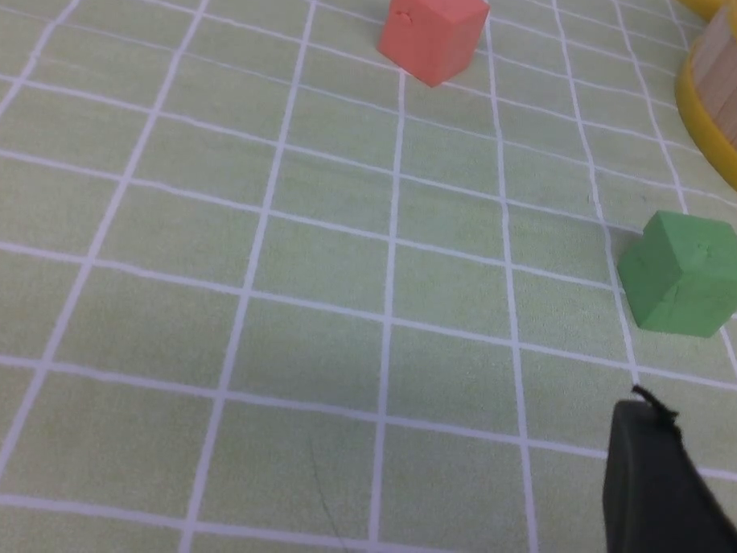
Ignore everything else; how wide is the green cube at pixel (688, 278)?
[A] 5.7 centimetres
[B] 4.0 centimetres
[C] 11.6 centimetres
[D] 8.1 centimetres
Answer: [A]
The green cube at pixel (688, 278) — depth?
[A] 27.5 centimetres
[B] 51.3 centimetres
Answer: [A]
